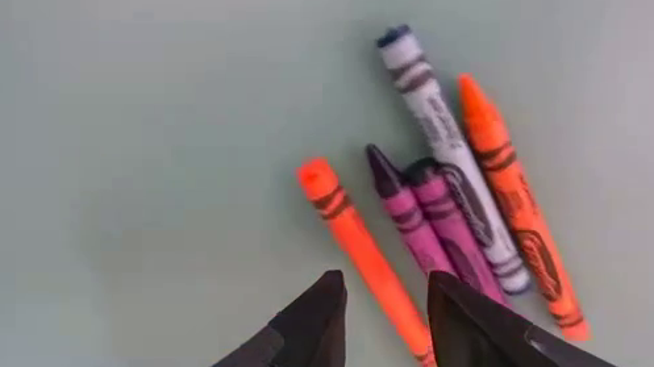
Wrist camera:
Query: Which side of centre would the purple crayon at (x=429, y=186) appear on in a copy of this photo wrongly mirrored left-to-right once, left or right? Format: JSON
Result: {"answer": "left"}
Query: For a person standing where the camera is and facing the same way, which hand, left or right, is farther from the orange crayon at (x=491, y=144)? Format: JSON
Result: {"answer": "left"}
